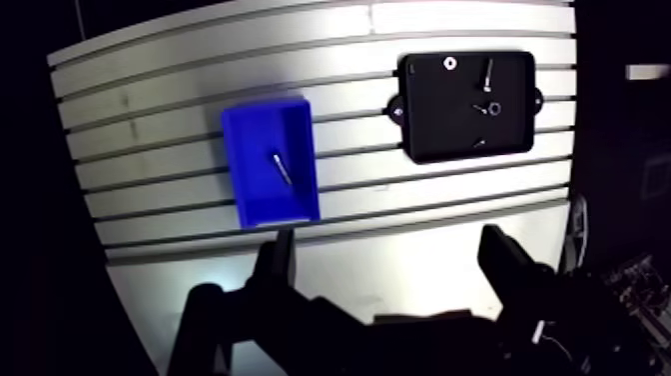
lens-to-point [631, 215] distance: 170.5 cm
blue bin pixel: [262, 205]
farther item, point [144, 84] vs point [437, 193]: point [437, 193]
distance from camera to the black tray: 50.2 cm
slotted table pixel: [150, 140]
